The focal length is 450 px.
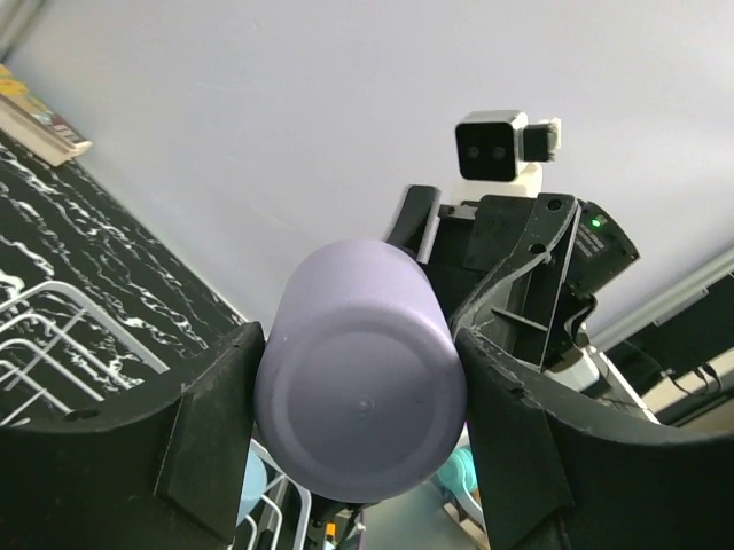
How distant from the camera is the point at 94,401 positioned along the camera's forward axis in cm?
45.1

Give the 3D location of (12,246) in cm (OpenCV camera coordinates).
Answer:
(-39.6, -3.6, 49.0)

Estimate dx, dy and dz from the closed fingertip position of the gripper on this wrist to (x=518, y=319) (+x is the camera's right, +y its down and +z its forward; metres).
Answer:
(0.081, 0.002, 0.085)

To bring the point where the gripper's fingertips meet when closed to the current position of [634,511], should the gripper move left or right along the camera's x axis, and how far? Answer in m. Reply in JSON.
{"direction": "right", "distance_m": 0.036}

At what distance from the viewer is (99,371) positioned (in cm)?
47.6

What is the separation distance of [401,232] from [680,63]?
65.7 cm

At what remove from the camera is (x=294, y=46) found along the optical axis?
0.675 meters

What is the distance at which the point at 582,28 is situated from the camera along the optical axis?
2.129 ft

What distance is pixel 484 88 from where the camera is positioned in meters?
0.685

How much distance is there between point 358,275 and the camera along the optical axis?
13.5 cm

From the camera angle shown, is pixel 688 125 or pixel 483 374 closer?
pixel 483 374

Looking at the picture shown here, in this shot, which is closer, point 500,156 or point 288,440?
point 288,440

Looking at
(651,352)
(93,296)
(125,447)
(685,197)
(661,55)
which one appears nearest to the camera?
(125,447)

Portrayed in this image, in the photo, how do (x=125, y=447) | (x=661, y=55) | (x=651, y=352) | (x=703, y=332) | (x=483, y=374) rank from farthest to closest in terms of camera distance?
(x=651, y=352) > (x=703, y=332) > (x=661, y=55) > (x=483, y=374) > (x=125, y=447)

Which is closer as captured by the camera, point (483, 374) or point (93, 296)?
point (483, 374)

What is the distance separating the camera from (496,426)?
10.4 centimetres

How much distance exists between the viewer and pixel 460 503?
0.854 m

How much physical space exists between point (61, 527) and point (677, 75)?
0.861 meters

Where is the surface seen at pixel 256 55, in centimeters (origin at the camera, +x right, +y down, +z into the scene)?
(-17.3, -34.4, 68.2)

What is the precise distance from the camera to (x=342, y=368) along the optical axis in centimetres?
11.9

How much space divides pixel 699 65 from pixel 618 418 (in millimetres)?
813

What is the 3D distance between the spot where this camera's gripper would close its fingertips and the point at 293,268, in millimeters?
673

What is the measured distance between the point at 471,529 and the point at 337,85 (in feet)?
2.725

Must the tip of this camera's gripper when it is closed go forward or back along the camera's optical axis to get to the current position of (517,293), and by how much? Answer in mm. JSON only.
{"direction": "forward", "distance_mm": 94}

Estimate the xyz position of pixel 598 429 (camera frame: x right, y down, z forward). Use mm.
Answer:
(35, 23, 67)

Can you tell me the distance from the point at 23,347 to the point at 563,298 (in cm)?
49.4

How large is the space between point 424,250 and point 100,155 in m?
0.706
